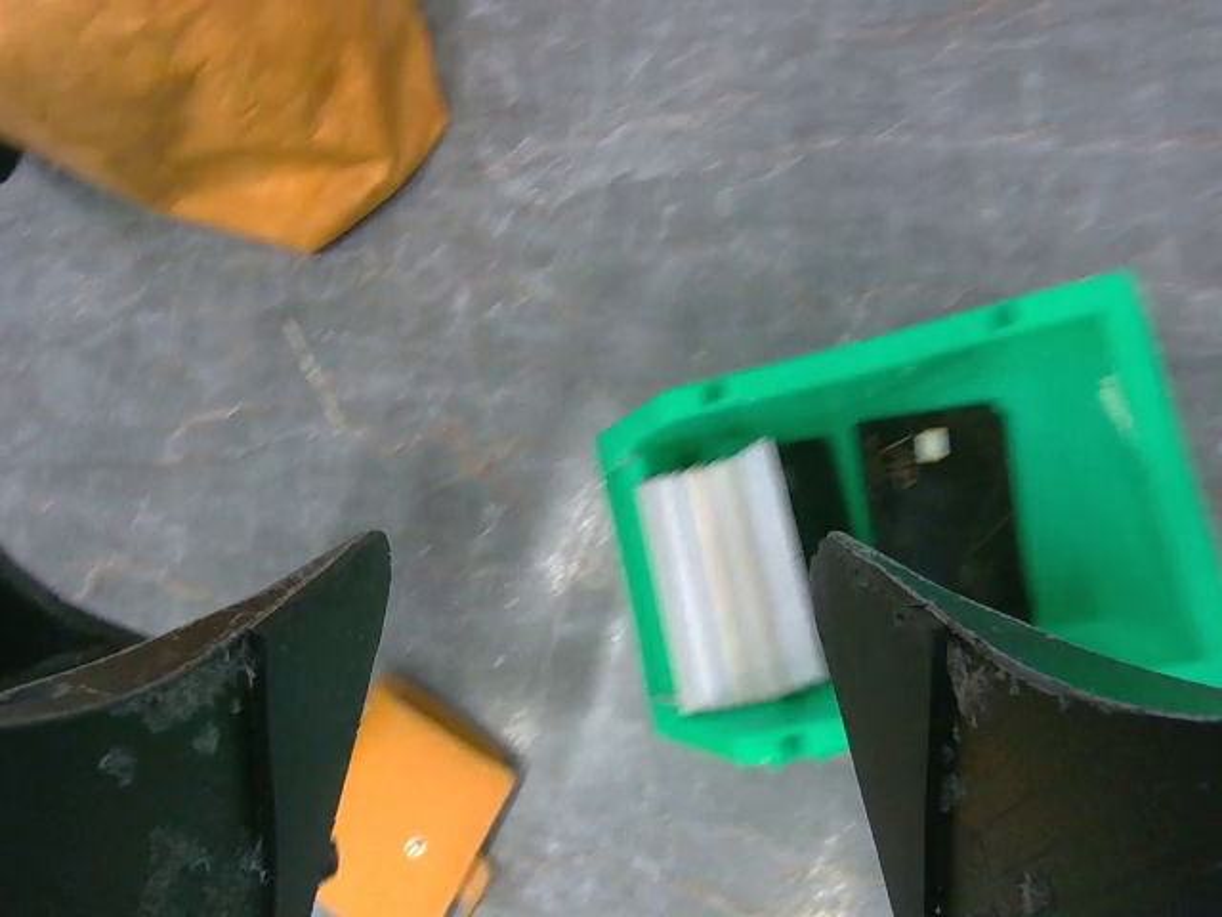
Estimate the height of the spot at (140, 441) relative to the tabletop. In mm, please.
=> 0 mm
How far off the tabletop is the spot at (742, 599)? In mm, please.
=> 52 mm
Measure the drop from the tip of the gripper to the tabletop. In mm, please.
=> 176 mm
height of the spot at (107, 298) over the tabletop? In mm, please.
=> 0 mm
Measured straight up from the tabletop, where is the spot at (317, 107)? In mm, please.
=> 58 mm
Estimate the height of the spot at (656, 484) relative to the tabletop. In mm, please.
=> 49 mm
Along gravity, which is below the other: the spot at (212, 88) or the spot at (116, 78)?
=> the spot at (212, 88)
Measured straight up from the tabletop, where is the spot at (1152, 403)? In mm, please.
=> 71 mm
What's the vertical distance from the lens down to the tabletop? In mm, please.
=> 319 mm
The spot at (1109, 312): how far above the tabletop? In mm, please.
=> 72 mm
